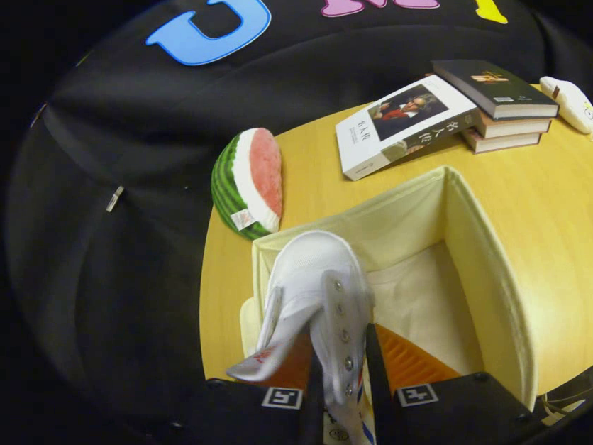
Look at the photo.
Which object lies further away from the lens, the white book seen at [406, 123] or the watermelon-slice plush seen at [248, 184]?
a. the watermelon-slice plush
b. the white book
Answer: a.
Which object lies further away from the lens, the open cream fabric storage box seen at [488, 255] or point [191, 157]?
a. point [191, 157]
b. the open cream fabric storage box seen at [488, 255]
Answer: a.
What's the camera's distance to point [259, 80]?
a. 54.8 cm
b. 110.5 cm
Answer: a.
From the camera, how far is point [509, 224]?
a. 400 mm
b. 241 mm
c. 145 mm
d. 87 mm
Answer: b.
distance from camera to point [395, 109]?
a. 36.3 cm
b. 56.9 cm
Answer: a.
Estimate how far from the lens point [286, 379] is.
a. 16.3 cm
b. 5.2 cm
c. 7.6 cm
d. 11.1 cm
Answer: c.
